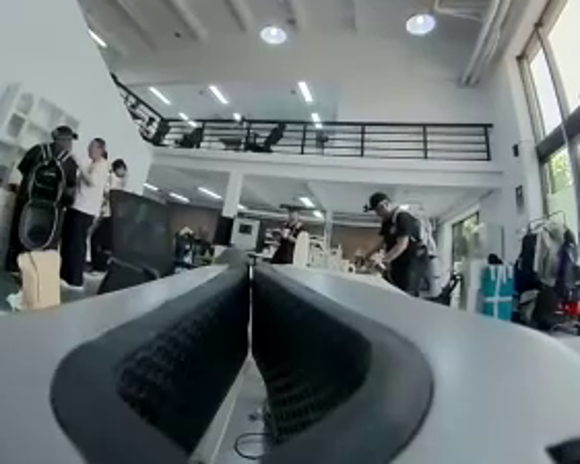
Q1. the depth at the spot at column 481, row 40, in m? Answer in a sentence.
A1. The z-distance from the camera to the spot at column 481, row 40 is 4.122 meters.

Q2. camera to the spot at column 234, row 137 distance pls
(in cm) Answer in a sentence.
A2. Relative to the camera, the spot at column 234, row 137 sits at a depth of 687.5 centimeters.

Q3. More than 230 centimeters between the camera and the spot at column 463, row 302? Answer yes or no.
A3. yes

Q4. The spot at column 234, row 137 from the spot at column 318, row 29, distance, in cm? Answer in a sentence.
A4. A string stretched from the spot at column 234, row 137 to the spot at column 318, row 29 would measure 321.6 centimeters.

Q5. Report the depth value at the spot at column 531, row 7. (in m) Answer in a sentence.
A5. Looking through the camera, the spot at column 531, row 7 is about 3.016 meters away.

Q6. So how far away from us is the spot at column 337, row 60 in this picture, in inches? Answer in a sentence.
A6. Along the camera's viewing axis, the spot at column 337, row 60 is 234.0 inches out.

